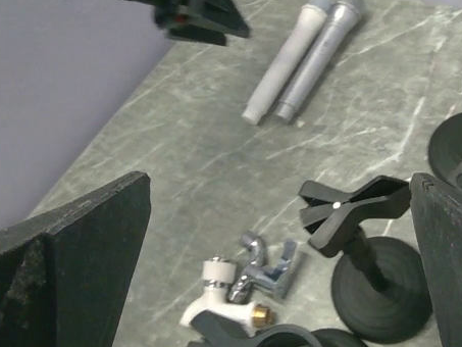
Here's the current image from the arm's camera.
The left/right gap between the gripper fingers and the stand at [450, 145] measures 19.0 cm right.
